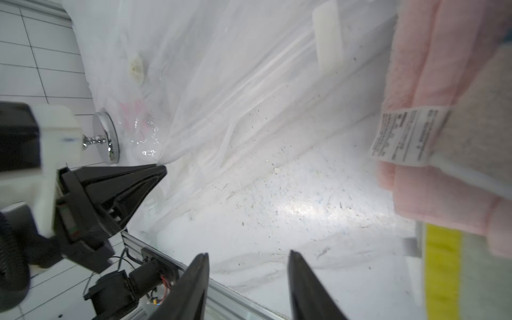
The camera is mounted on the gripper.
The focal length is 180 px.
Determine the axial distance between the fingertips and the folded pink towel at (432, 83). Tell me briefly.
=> Estimated 3.9 centimetres.
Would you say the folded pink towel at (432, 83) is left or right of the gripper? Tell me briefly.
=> Right, no doubt.
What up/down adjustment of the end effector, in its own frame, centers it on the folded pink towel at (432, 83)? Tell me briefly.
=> The folded pink towel at (432, 83) is 8.0 centimetres up.
